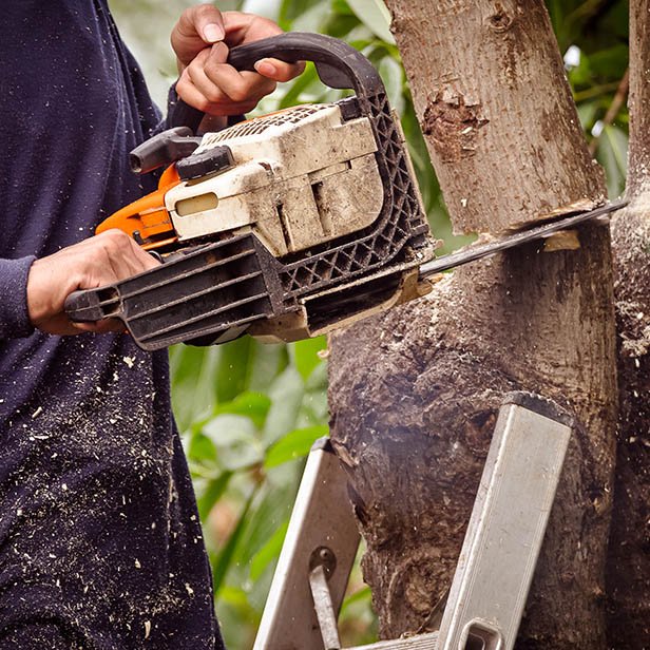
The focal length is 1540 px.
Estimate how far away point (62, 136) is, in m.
1.725
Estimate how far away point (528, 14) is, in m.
1.597
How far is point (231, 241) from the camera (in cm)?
145.5
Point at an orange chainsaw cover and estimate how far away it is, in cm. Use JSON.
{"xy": [147, 215], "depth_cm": 153.4}
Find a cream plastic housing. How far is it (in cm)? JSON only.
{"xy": [285, 180], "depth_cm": 146.4}
